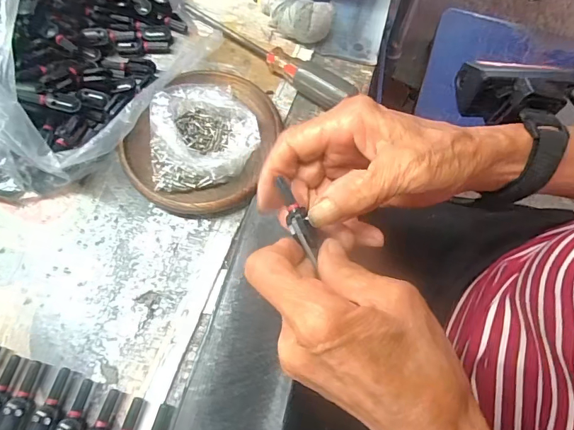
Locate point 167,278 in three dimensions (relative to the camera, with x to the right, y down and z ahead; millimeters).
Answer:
(-80, 42, 276)

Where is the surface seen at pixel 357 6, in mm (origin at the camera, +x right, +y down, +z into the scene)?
(61, -182, 359)

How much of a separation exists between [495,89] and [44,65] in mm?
313

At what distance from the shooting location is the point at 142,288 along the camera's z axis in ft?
0.90

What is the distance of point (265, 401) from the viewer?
235mm

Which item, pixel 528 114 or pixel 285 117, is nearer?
pixel 528 114

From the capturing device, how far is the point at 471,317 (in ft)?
1.05

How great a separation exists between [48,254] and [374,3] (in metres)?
0.33

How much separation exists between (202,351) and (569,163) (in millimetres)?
255

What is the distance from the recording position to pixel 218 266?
10.90 inches

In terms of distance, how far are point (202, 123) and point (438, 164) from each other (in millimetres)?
176

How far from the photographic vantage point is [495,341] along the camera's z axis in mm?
281

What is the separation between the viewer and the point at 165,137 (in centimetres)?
27.3

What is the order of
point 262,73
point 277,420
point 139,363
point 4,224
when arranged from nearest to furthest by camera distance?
point 277,420
point 139,363
point 4,224
point 262,73

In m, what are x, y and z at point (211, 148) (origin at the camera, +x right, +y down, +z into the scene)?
(-0.056, -0.049, 0.305)

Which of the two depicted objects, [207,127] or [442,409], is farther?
[207,127]

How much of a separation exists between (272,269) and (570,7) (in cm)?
150.9

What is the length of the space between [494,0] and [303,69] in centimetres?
125.3

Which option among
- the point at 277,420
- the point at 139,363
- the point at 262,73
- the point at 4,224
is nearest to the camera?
the point at 277,420

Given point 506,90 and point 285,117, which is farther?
point 285,117

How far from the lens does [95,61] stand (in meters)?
0.33

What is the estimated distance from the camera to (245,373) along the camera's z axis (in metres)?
0.24

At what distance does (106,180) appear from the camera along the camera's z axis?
0.30 metres
